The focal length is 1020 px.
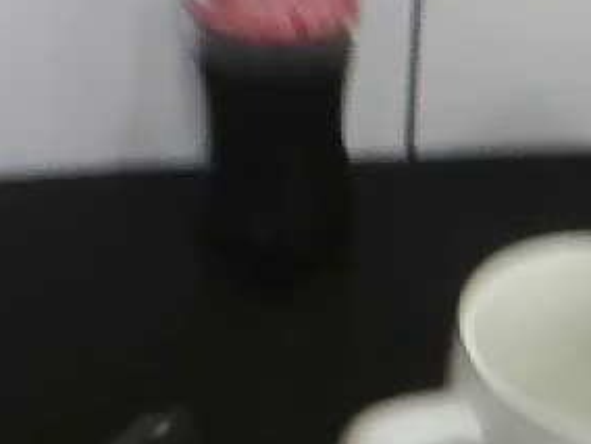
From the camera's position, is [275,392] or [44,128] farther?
[44,128]

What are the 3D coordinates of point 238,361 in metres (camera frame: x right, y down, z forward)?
(-0.019, 0.048, 0.362)

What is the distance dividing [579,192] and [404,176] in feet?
0.273

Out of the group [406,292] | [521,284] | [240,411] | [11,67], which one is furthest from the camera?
[11,67]

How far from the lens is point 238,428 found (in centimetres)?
33.2

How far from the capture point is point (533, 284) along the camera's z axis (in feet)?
0.878

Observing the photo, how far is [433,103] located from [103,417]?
0.239 m

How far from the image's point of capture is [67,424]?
33.7 centimetres

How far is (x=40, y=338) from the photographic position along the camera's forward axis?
37.5 centimetres

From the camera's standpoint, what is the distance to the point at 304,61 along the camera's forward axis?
14.53 inches

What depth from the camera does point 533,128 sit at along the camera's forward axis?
51.0 centimetres

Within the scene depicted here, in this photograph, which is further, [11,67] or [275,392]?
[11,67]

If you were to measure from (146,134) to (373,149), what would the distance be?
0.355 ft

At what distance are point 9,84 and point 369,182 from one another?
16.6 centimetres

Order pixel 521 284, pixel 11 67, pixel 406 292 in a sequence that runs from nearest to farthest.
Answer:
pixel 521 284 < pixel 406 292 < pixel 11 67

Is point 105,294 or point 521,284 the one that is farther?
point 105,294

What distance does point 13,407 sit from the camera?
13.55 inches

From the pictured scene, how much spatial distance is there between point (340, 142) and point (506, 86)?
138 mm

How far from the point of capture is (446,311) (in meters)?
0.383

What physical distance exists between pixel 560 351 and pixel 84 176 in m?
0.278

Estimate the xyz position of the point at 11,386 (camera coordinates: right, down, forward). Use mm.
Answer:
(-92, 54, 353)

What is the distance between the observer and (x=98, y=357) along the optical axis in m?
0.366

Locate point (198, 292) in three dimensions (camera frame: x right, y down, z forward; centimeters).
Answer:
(-3.6, 2.7, 39.9)
